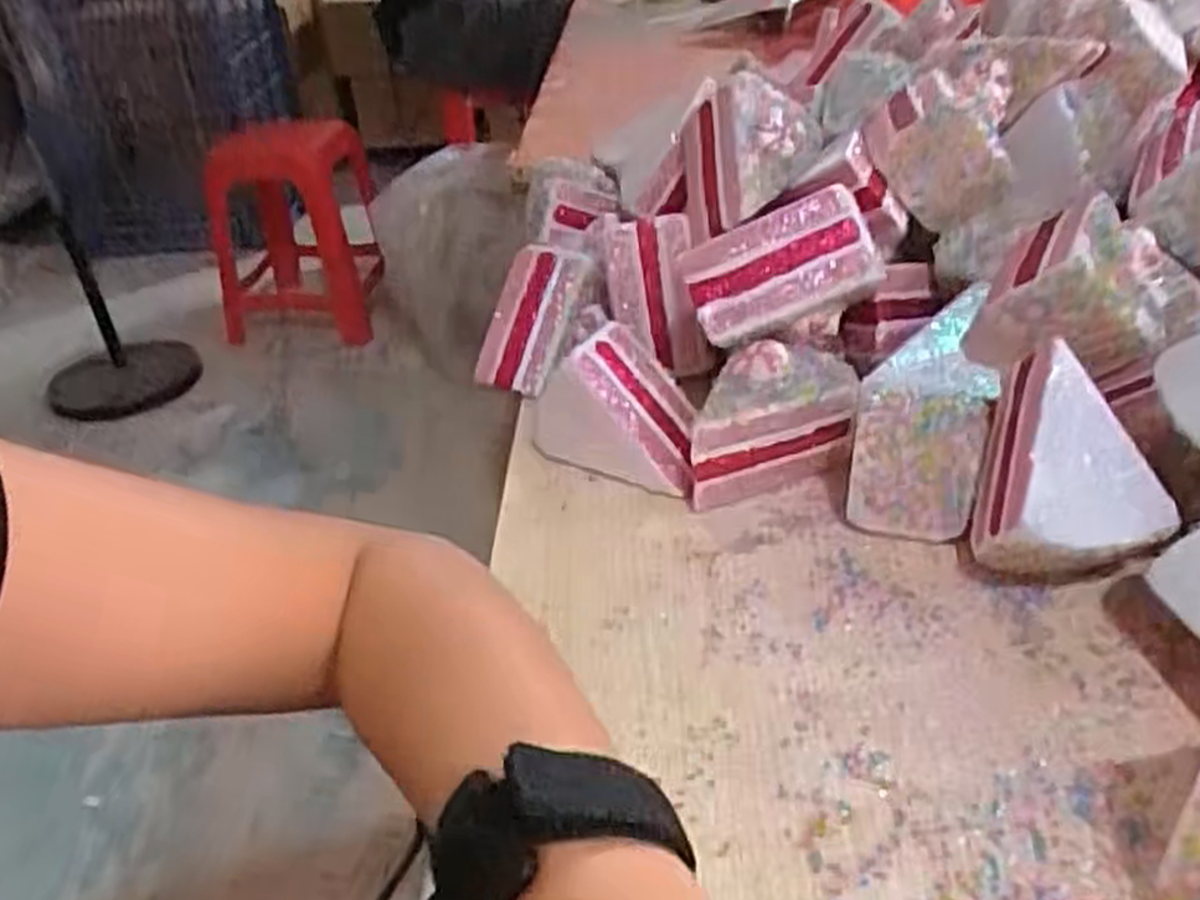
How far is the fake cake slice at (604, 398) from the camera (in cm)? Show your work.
Edge pixels: (613, 321), (614, 478)
Physical span ≈ 7.8 cm
Span in pixels = sqrt((614 - 613)^2 + (478 - 321)^2) = 157 px
Focal length ≈ 990 px
Depth = focal length * physical span / span in pixels = 990 * 7.8 / 157 = 49.2 cm
